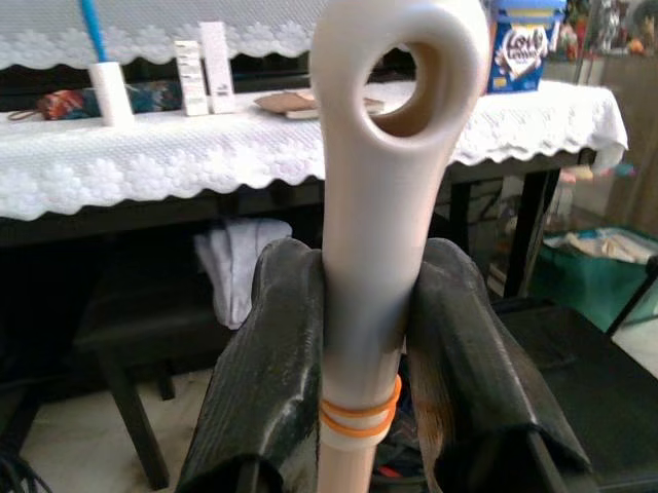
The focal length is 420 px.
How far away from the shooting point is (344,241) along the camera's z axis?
0.08 metres

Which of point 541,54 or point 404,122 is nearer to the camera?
point 404,122

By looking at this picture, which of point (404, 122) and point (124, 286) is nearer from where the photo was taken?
point (404, 122)

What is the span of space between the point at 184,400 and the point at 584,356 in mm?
987

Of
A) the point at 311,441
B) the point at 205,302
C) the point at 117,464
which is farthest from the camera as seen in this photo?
the point at 117,464

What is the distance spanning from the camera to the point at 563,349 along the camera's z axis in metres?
0.91

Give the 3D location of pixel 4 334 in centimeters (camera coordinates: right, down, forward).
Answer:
(-77.5, 22.1, 98.5)

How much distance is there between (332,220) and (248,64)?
88.4 centimetres

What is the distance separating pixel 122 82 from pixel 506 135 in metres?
0.68

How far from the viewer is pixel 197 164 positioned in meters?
0.65

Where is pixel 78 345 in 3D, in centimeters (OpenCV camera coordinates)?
(-41.3, 17.0, 67.8)

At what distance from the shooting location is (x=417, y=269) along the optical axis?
8.4 centimetres

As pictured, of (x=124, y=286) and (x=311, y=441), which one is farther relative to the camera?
(x=124, y=286)

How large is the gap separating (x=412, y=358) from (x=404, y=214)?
0.103 ft

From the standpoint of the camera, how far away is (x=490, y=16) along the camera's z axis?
2.485 feet

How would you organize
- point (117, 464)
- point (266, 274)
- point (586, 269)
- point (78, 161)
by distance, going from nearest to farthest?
1. point (266, 274)
2. point (78, 161)
3. point (117, 464)
4. point (586, 269)

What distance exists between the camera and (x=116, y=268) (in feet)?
2.73

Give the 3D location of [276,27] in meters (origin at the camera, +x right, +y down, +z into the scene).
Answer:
(-0.112, -0.436, 0.846)

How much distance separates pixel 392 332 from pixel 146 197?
636 millimetres

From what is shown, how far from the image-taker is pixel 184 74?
710 mm

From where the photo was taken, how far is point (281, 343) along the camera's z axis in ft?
0.21

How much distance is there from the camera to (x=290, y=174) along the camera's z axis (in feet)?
2.27

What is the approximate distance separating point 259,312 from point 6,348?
123.1cm
